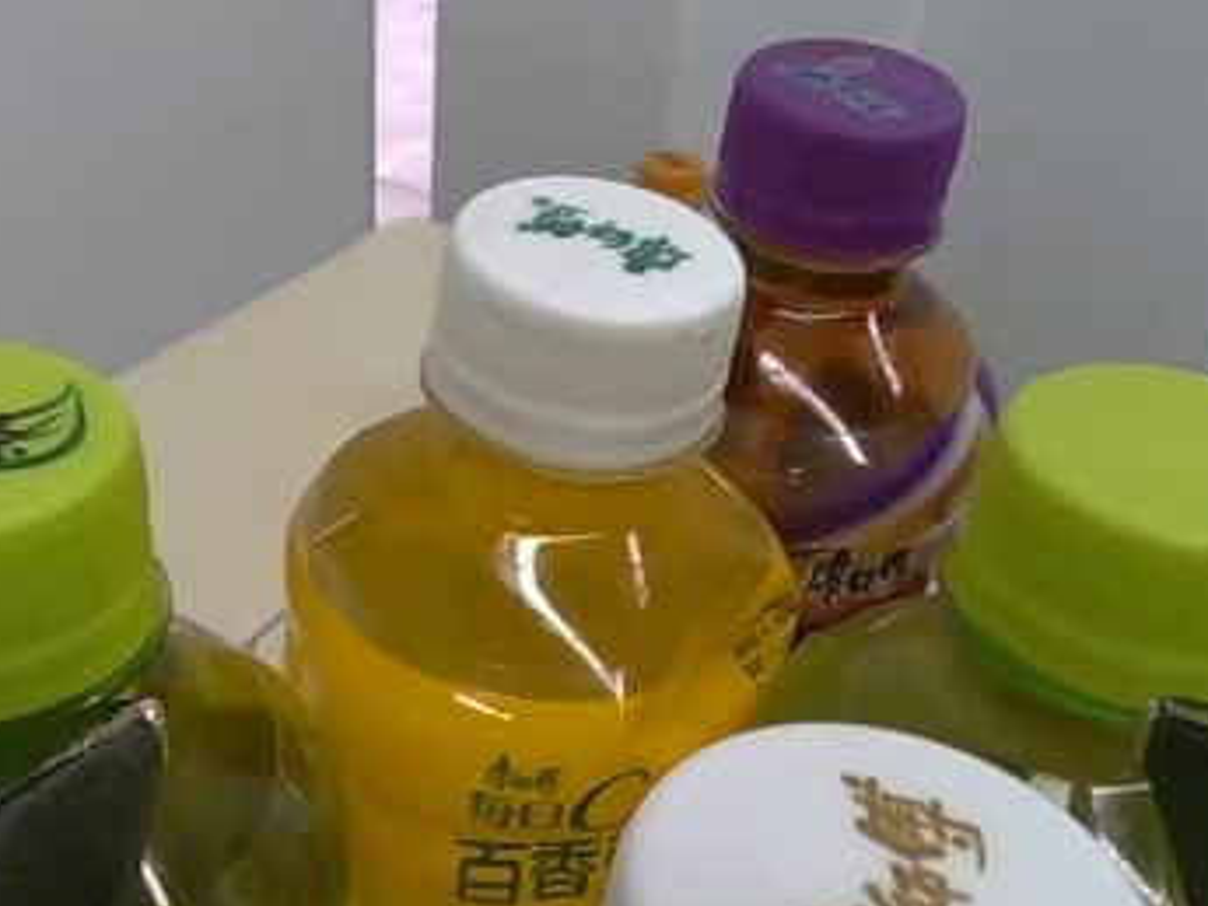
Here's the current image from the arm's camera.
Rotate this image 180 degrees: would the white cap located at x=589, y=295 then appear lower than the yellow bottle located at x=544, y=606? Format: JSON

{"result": "yes"}

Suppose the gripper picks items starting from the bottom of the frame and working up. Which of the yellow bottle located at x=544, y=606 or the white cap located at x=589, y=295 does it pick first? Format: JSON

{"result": "the yellow bottle"}

